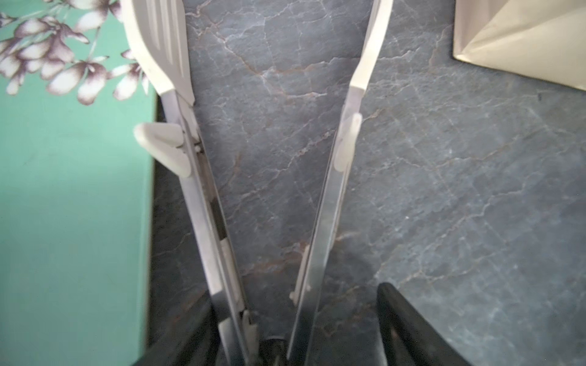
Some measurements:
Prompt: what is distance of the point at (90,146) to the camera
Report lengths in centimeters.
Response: ~11.2 centimeters

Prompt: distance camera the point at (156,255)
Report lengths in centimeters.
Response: ~10.3 centimeters

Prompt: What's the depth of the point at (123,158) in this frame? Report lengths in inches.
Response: ~4.4 inches

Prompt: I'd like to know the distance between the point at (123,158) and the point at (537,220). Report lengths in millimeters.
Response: ~224 millimeters

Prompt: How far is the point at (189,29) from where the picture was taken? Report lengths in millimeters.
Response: ~136 millimeters

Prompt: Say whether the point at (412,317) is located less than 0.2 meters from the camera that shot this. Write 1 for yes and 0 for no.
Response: 1

